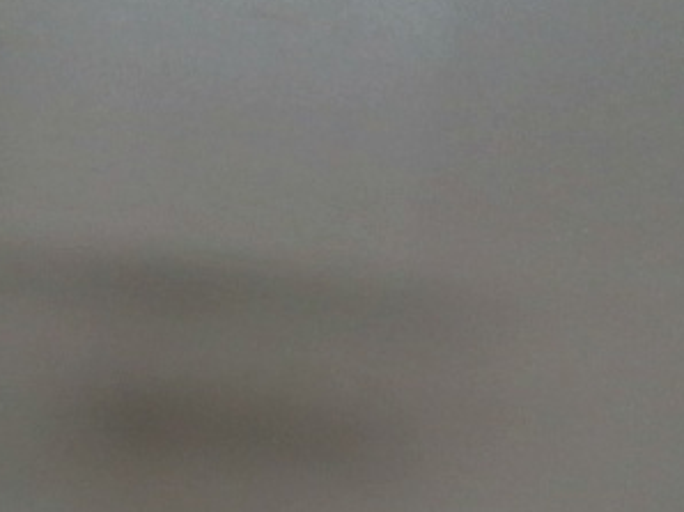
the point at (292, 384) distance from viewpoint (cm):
54.9
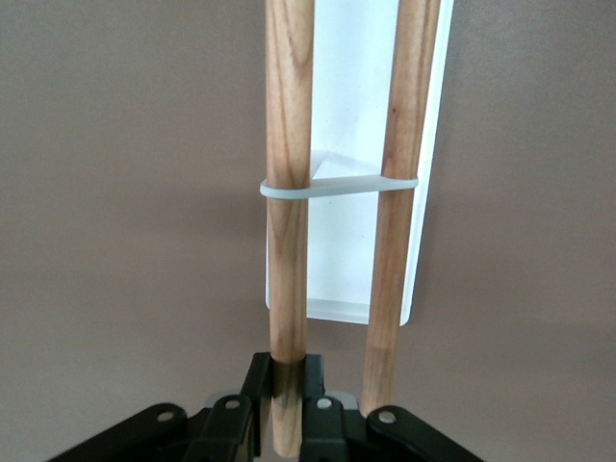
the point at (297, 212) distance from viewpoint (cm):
12.2
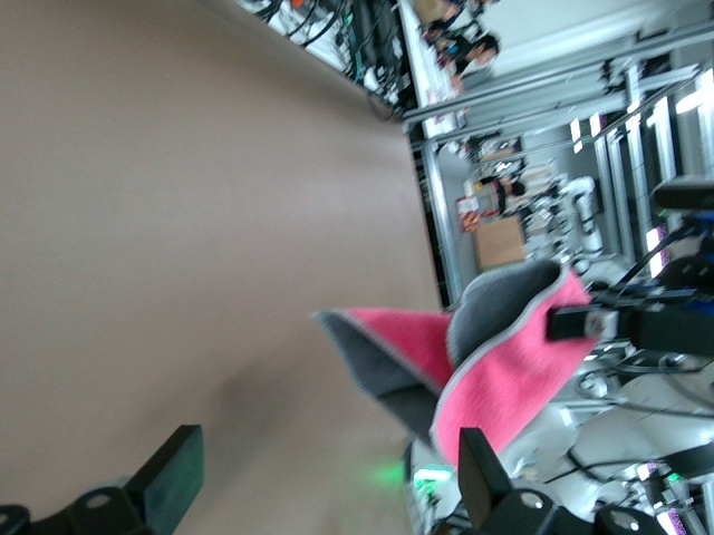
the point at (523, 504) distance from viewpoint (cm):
10.3
